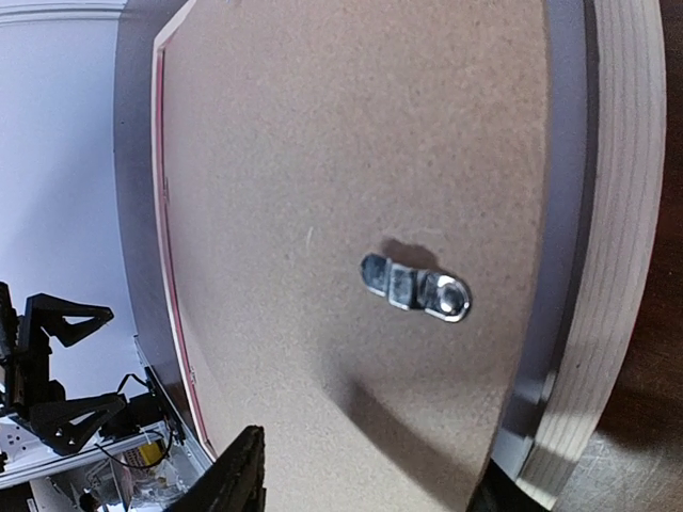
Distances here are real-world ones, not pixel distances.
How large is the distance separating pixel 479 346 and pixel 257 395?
0.146 m

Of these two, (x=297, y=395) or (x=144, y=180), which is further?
(x=144, y=180)

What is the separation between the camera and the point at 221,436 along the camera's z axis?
28.2 centimetres

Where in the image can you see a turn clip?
[416, 286]

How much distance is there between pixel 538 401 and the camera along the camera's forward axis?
0.084m

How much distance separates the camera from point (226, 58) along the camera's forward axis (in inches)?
5.73

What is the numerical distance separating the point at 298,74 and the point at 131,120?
441mm

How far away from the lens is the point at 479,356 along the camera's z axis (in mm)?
69

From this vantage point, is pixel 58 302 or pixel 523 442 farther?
pixel 58 302

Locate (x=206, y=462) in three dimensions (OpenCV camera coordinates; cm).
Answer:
(-21.7, 32.2, 46.6)

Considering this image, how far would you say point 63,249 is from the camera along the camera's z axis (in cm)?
58.3

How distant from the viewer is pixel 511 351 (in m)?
0.062

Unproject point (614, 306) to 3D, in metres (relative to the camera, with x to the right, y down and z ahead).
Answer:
(0.058, 0.011, 0.063)

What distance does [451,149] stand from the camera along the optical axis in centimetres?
6.7

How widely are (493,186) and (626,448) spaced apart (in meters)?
0.089

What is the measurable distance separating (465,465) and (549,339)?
0.124 ft

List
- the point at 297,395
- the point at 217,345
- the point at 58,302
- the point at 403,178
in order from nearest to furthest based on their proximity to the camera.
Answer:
1. the point at 403,178
2. the point at 297,395
3. the point at 217,345
4. the point at 58,302

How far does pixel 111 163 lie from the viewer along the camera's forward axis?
613 mm
